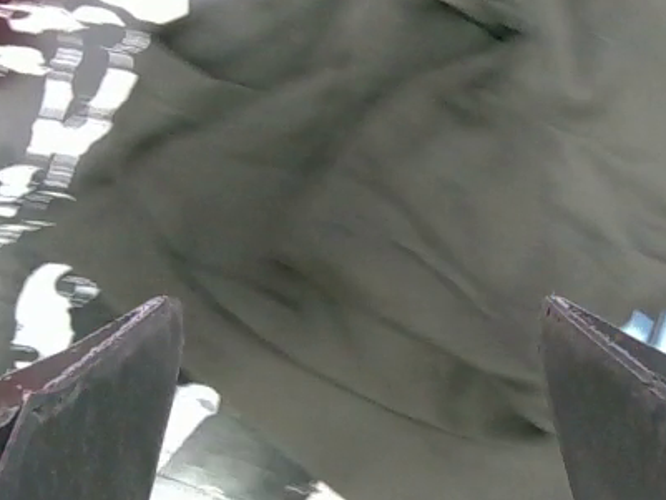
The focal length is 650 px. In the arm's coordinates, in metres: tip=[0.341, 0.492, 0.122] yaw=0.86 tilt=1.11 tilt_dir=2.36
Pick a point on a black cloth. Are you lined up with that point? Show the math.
Black cloth: at (467, 120)
Going straight down, the gripper lands at: (322, 339)
Gap right in the picture ≈ 0.054 m
Gap up in the picture ≈ 0.082 m
Picture right, in the arm's axes = (cos(yaw), sin(yaw)) = (cos(0.86), sin(0.86)) = (0.652, 0.758)
Picture up, in the arm's axes = (-sin(yaw), cos(yaw)) = (-0.758, 0.652)
Move = gap right * picture right + gap up * picture up = 0.054 * (0.652, 0.758) + 0.082 * (-0.758, 0.652) = (-0.027, 0.094) m
New position = tip + move = (0.341, 0.492) + (-0.027, 0.094) = (0.314, 0.586) m
Distance to move = sqrt((-0.027)^2 + 0.094^2) = 0.098 m
Lined up (within 0.02 m)? 0.098 >= 0.02, so no
